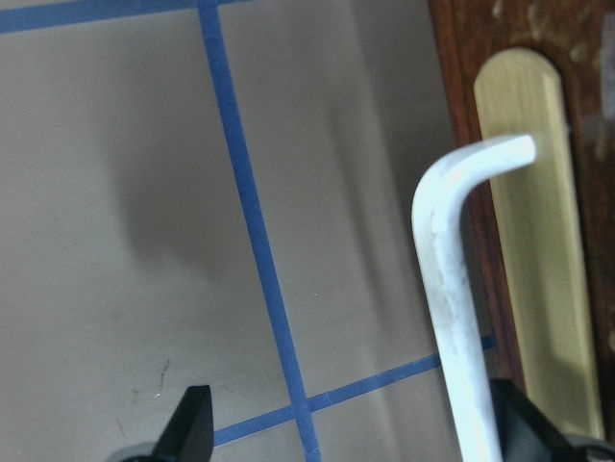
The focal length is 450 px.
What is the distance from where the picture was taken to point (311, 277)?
0.269 metres

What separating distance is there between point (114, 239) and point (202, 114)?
8.1 cm

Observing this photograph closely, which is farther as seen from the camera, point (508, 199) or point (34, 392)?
point (34, 392)

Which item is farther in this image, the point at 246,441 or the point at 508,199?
the point at 246,441

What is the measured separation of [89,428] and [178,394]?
0.164 ft

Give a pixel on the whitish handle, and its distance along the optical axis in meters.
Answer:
(453, 288), 0.133 meters

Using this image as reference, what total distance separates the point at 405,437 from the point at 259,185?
0.657 ft

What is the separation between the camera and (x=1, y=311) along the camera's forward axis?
22.6 centimetres

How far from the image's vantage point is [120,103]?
226mm

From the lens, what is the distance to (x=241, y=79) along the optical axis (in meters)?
0.240

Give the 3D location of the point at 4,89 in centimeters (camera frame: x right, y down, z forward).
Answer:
(-14.6, -6.8, 21.2)

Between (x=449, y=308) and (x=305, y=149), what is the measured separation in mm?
147

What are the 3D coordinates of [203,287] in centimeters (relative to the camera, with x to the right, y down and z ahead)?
(-6.0, 3.1, 25.2)

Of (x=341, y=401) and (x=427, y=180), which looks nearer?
(x=427, y=180)

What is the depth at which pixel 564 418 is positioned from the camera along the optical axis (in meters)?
0.154

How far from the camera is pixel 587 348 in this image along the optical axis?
0.136 m

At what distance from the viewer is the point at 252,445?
0.276m

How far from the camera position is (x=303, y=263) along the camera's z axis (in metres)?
0.266
